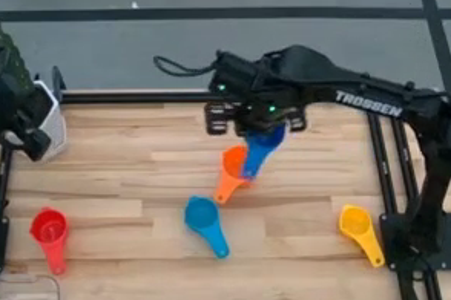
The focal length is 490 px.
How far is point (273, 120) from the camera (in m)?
0.806
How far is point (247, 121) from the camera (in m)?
0.840
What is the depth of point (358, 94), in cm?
67.3
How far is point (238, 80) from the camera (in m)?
0.742
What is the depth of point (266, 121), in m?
0.807
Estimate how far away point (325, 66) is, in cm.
69.0
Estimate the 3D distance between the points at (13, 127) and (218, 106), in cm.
34.1
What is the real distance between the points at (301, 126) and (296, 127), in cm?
0.9
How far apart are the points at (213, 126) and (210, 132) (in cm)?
1.2
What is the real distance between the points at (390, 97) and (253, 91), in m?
0.188
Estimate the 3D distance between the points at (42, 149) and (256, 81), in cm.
34.7
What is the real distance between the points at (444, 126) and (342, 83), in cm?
16.9
